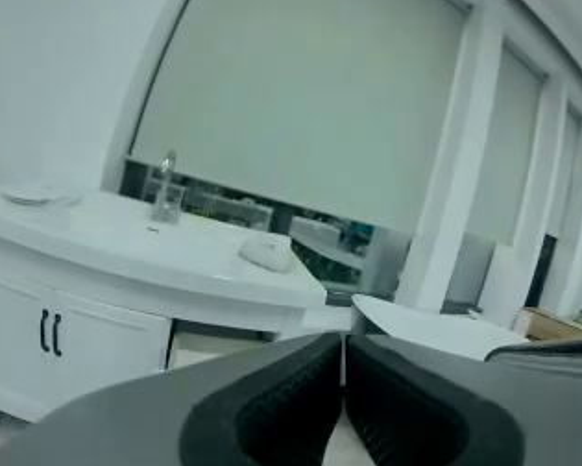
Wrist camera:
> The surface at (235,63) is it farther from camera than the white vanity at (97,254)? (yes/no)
yes
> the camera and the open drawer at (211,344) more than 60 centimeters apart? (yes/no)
yes
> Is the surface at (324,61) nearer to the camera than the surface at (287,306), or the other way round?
surface at (287,306)
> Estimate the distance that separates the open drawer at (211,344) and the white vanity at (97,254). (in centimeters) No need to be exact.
39
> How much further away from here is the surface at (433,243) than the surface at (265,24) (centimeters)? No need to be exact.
32
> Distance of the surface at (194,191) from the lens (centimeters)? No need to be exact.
186
